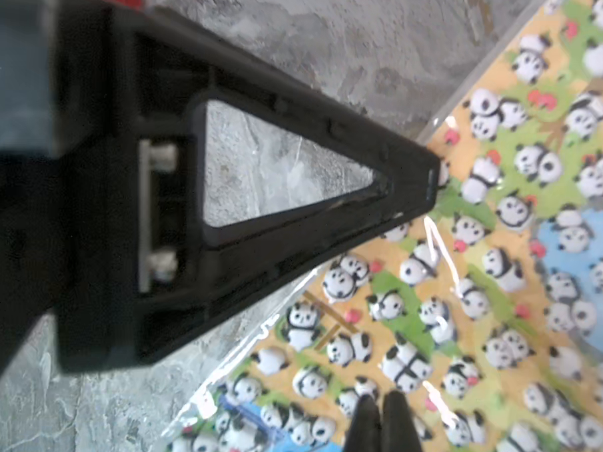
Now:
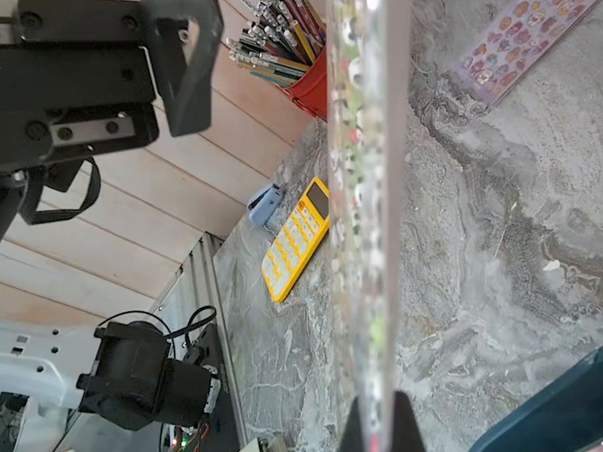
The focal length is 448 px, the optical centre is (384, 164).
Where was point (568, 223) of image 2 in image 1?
[376, 88]
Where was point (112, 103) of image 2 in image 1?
moved
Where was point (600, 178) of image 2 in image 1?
[405, 23]
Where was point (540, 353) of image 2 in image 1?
hidden
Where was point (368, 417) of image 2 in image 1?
moved
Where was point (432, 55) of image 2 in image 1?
out of view
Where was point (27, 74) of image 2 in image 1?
moved
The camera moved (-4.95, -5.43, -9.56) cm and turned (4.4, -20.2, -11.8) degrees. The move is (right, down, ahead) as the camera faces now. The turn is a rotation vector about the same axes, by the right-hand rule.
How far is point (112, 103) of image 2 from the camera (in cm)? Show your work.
Match in image 1: it moved, so can't triangulate
Depth by eye ≈ 19.9 cm
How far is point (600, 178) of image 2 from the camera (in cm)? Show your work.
Match in image 1: (405, 23)
Lens distortion: small, but non-square pixels can throw off triangulation
Depth by eye ≈ 34.2 cm
